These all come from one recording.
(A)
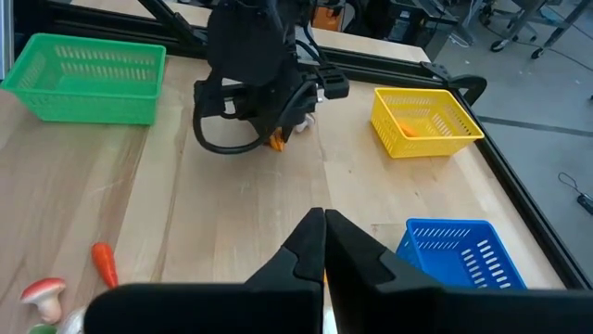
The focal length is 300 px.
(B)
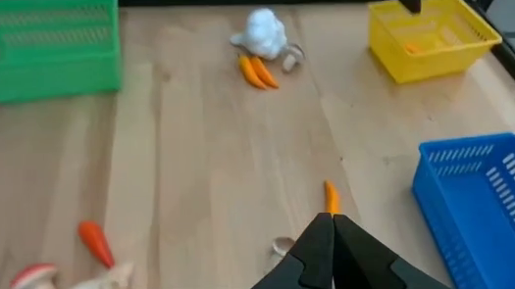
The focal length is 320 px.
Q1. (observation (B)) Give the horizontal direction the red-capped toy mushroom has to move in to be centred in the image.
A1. right

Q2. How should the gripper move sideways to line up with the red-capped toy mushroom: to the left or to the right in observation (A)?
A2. left

